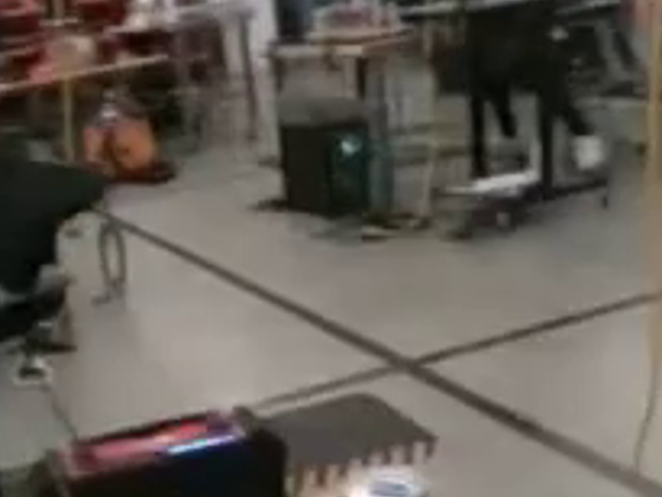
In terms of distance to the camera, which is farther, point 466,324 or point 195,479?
point 466,324

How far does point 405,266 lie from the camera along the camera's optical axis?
4506 millimetres

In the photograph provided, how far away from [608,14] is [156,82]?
2.305 meters

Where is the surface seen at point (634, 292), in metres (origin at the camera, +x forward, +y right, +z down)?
(3.954, 1.035, 0.169)

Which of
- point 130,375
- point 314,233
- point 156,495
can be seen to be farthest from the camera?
point 314,233

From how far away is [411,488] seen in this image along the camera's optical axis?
2.111 feet

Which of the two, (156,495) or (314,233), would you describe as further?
(314,233)

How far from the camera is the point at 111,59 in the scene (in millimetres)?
5658

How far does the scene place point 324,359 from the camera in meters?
3.520

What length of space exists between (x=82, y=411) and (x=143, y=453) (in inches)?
46.34

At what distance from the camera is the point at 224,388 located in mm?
3298

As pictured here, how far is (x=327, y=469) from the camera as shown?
2.714 meters

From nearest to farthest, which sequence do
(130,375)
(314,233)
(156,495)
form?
(156,495) < (130,375) < (314,233)

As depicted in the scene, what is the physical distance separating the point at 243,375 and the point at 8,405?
78.2cm

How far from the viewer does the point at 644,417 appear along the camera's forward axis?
2996mm

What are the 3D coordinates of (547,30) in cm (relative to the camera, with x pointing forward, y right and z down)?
(518.9, 93.7, -96.4)

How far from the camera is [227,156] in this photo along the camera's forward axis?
5991mm

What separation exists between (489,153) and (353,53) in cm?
82.3

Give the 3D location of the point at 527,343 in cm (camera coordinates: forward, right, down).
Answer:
(358.6, 62.1, 32.0)

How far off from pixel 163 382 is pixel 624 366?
1.413 meters

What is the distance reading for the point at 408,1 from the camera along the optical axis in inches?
226.04

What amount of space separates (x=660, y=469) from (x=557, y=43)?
2922 millimetres

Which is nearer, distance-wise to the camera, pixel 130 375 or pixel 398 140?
pixel 130 375
